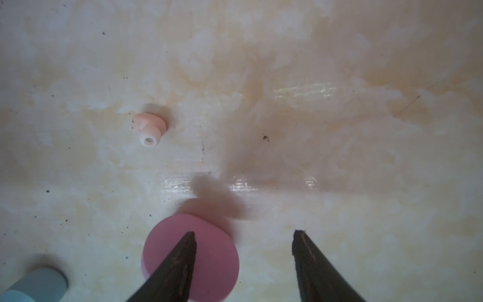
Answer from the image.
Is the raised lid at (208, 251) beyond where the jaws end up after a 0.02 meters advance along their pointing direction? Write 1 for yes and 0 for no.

0

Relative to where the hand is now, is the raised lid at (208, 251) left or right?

left

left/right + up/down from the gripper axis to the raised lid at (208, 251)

0.023 meters left, then 0.022 meters down

